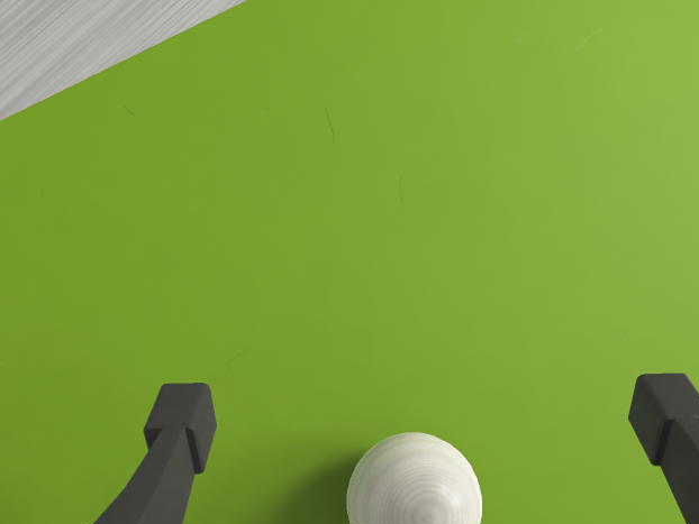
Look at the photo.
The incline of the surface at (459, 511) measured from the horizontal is 26 deg.
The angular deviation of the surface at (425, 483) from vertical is 65 deg.
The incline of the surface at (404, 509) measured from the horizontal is 23 deg.
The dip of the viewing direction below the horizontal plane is 80 deg.
